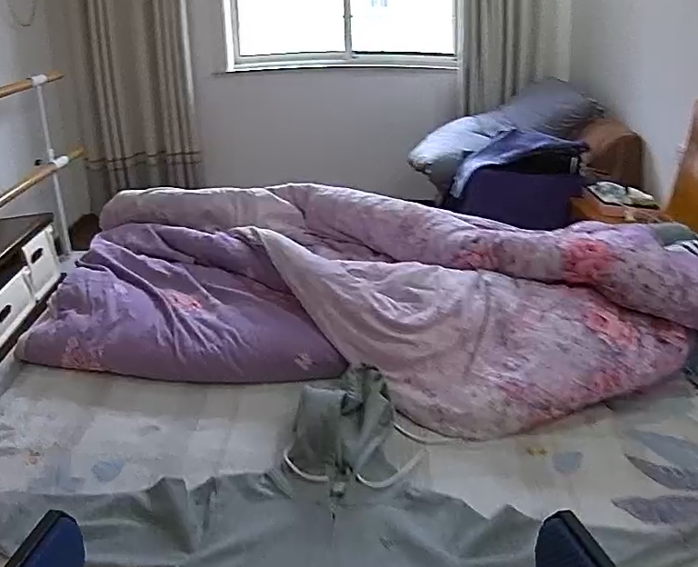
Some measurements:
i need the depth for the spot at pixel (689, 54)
It's roughly 1.89 m from the lens.
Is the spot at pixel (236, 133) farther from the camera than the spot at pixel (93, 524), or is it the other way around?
I'd go with the spot at pixel (236, 133).
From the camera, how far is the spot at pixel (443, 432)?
It's 1.02 m away.
